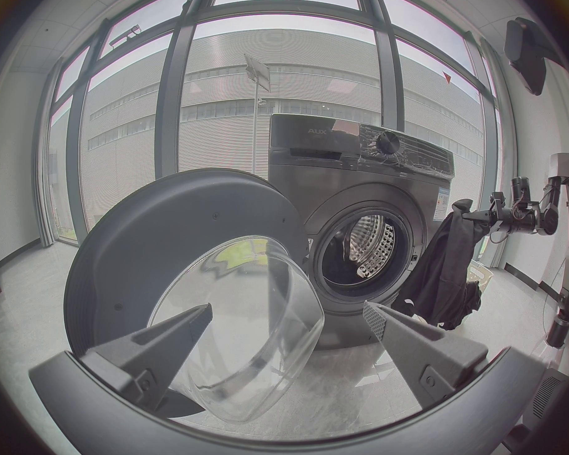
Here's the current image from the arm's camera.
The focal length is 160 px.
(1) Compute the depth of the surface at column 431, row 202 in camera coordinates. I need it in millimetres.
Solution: Depth: 383 mm.
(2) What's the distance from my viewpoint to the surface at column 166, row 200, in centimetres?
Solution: That's 11.8 cm.
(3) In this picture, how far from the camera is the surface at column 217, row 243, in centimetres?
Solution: Looks like 17.0 cm.
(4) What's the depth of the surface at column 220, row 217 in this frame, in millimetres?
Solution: The depth is 166 mm.
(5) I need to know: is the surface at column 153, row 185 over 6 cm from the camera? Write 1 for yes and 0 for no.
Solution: 1
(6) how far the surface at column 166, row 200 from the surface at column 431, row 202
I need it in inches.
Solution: Just about 24.1 in.
